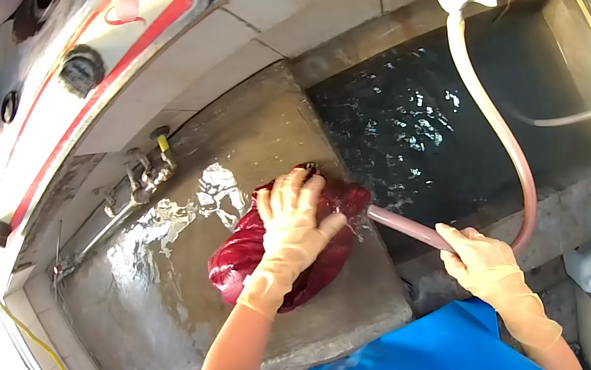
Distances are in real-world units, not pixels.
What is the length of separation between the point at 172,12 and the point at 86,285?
0.981 m

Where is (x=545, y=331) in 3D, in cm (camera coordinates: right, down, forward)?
(29.7, 17.4, 26.1)

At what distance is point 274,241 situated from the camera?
483mm

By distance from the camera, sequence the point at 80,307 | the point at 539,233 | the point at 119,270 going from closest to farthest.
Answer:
1. the point at 539,233
2. the point at 119,270
3. the point at 80,307

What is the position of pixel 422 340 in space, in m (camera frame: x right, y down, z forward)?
(0.201, 0.252, 0.440)

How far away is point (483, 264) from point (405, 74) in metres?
0.504

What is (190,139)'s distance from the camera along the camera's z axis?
64.4 centimetres

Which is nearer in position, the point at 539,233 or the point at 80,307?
the point at 539,233

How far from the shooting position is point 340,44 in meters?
0.575

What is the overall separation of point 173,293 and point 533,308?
77.4 cm

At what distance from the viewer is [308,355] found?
0.623 meters

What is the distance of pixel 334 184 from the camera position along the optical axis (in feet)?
1.830

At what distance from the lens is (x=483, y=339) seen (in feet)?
1.150

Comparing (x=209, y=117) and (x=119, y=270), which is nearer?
(x=209, y=117)

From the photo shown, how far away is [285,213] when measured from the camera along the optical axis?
0.493 metres

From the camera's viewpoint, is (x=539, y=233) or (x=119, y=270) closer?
(x=539, y=233)

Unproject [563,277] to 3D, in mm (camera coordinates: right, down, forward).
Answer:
(1221, 407, 1018)

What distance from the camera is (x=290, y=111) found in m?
0.581

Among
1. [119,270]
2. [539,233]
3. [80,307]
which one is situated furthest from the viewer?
[80,307]

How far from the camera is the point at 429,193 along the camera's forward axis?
68.2 cm

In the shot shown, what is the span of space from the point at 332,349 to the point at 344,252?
229mm

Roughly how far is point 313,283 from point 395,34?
49.9 centimetres

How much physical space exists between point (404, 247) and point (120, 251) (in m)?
0.745
